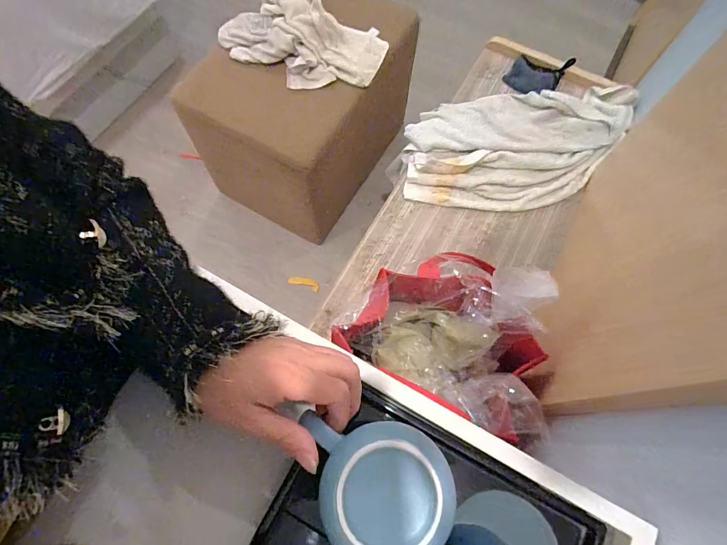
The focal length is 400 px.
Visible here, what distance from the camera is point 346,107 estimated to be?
3.416 feet

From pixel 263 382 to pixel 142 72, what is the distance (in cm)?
163.7

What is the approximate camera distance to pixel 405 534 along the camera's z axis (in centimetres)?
22.0

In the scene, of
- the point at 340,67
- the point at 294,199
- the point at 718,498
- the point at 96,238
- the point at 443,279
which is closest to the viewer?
the point at 96,238

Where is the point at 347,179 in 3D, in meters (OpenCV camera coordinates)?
(-0.050, -0.279, 1.210)

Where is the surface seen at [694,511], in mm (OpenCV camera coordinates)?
(223, 161, 271)

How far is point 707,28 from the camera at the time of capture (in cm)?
96.1

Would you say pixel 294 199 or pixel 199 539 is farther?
pixel 294 199

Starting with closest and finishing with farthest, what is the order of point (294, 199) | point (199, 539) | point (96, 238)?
point (96, 238) < point (199, 539) < point (294, 199)

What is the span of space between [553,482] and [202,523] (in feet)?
0.872

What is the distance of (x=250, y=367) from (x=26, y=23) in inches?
60.90

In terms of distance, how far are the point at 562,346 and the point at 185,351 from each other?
0.923m

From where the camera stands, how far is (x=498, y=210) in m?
0.875

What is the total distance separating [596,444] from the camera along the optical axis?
419mm

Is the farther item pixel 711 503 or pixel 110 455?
pixel 110 455

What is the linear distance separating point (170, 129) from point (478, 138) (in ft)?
3.774

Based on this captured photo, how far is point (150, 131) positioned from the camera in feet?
4.894

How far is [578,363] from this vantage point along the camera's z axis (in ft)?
3.076

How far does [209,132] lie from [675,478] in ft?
3.644

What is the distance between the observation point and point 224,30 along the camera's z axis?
3.548 feet

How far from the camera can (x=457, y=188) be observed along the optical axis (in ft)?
2.886

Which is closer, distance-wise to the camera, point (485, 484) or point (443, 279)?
point (485, 484)

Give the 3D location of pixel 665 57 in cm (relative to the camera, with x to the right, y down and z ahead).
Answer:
(79.0, -56.2, 105.1)
